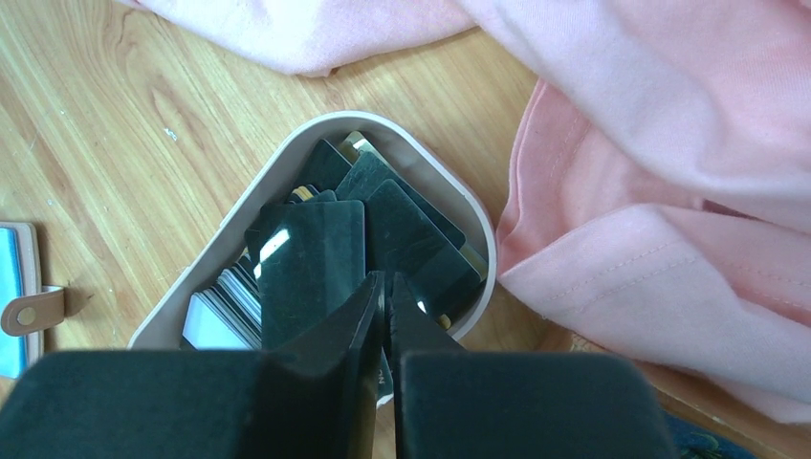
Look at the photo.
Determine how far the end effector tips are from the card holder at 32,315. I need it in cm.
21.8 cm.
